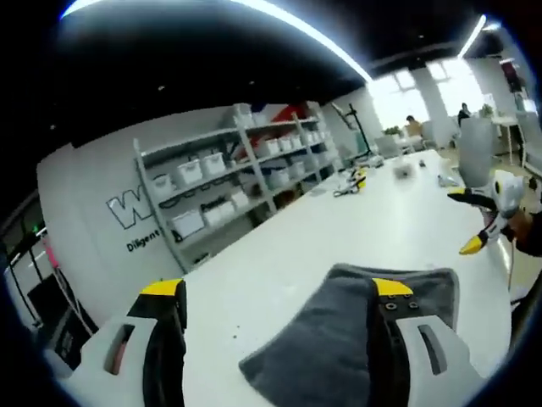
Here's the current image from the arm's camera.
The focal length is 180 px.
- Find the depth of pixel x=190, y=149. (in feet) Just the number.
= 7.8
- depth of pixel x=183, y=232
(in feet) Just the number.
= 6.7
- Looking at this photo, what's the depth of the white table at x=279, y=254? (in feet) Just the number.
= 2.3
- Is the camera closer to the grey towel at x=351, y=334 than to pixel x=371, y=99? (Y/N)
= Y
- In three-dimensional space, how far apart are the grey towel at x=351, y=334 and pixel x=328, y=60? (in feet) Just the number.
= 14.1
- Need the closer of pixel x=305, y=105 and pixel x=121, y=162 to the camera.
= pixel x=121, y=162
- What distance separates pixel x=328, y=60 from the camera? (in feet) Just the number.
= 9.2
